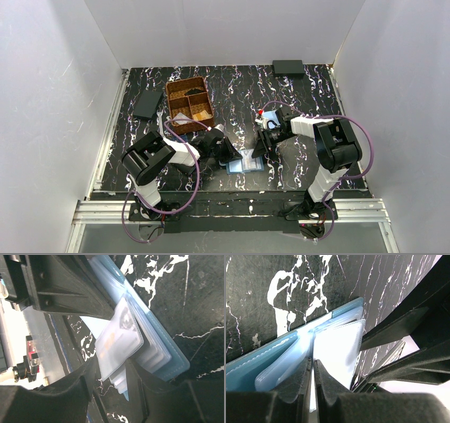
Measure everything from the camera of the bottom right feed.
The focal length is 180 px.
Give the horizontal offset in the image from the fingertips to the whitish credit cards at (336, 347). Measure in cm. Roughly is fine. Maybe 2 cm right.
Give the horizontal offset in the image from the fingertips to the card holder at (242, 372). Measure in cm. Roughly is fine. Maybe 4 cm left.
